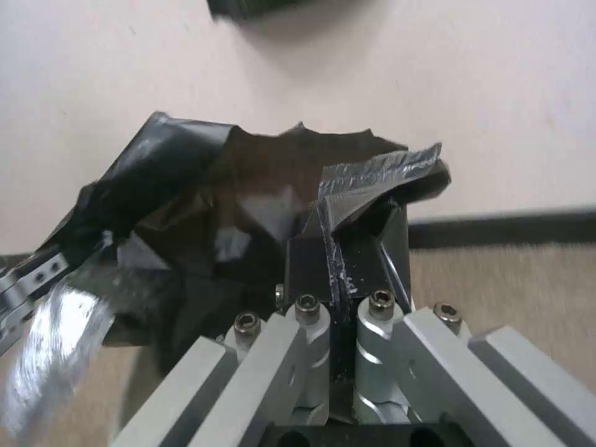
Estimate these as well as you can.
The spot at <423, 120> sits 48 cm from the camera.
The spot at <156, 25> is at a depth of 52 cm.
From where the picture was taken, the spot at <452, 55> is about 43 cm away.
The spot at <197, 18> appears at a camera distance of 49 cm.
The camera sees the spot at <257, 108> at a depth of 55 cm.
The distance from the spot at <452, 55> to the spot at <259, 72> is 30 cm.
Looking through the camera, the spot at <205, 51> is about 52 cm away.
